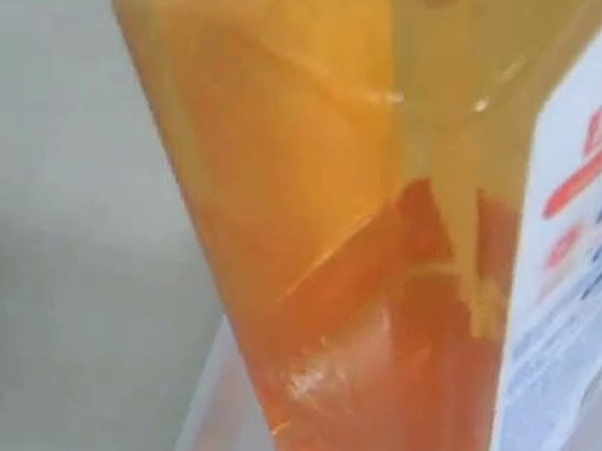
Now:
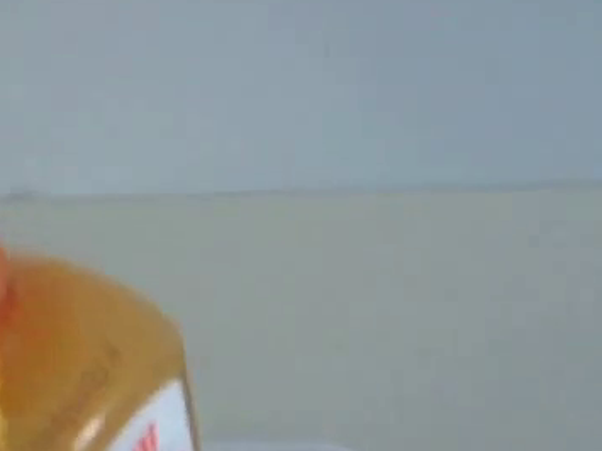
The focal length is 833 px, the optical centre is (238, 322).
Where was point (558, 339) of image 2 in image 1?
out of view
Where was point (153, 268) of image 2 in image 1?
out of view
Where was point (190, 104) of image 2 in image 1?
out of view
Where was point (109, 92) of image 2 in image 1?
out of view
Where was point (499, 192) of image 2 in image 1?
out of view
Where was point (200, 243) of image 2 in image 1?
out of view
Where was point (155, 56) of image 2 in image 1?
out of view
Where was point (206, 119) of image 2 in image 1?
out of view
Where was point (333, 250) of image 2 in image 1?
out of view
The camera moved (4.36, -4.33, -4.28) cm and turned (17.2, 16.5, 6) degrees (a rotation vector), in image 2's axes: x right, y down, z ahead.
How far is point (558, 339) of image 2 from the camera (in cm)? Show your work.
Match in image 1: out of view, so can't triangulate
Depth ≈ 47.8 cm
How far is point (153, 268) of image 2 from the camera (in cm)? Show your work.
Match in image 1: out of view, so can't triangulate
Depth ≈ 54.3 cm
